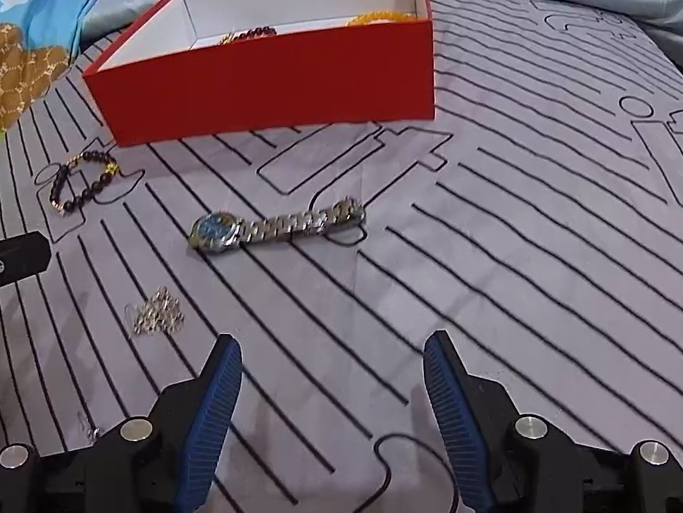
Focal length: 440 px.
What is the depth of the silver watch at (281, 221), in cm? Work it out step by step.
Actual size ≈ 9.1 cm
Endpoints: (189, 237), (364, 207)
Size in pixels = √((364 - 189)² + (237 - 207)²) = 178 px
Depth = focal length × actual size / size in pixels = 440 × 9.1 / 178 = 22.5 cm
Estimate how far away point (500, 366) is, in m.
0.154
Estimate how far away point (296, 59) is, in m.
0.229
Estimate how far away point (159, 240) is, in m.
0.228
